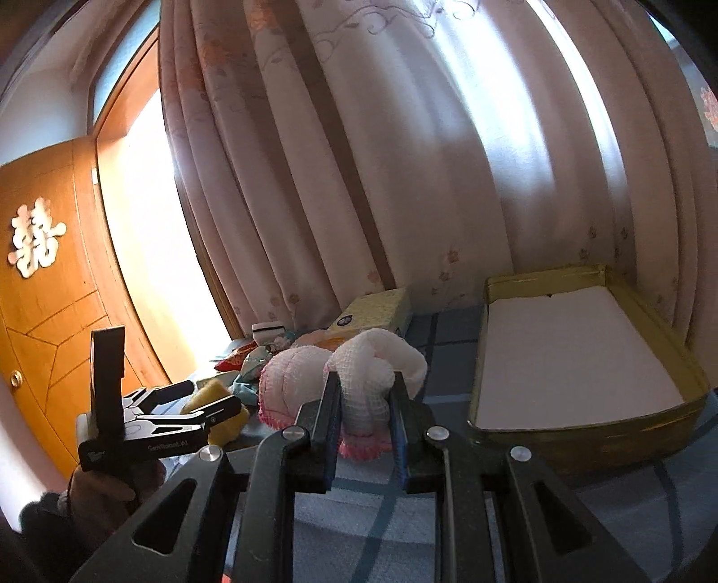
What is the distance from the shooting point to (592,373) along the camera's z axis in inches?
7.31

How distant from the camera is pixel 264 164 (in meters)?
0.401

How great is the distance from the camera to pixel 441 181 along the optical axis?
34.5 cm

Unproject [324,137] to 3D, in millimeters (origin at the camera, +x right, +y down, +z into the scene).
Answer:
(-57, -259, 354)

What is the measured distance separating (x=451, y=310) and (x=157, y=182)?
4.905ft

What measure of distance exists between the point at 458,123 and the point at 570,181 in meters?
0.180

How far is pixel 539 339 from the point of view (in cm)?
26.6

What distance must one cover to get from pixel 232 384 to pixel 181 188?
1.769 ft

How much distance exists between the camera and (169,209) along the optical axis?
3.564ft

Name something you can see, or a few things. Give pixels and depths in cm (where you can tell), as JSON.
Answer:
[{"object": "wooden door", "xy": [45, 314]}, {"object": "rolled white-and-pink mesh cloth", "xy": [359, 363]}, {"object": "blue checked tablecloth", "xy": [411, 531], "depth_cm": 13.4}, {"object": "open gold tin", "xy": [583, 430], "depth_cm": 10.5}]

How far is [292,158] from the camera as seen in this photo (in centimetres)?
38.5

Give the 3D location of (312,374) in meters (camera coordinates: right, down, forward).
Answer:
(-0.023, 0.030, 0.123)

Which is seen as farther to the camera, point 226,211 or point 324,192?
point 226,211

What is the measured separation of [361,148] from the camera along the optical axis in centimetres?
36.0

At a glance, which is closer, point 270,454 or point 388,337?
point 270,454

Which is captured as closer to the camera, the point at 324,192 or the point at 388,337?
the point at 388,337

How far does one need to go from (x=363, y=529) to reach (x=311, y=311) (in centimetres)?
42.1

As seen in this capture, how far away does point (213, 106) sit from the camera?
0.353 m
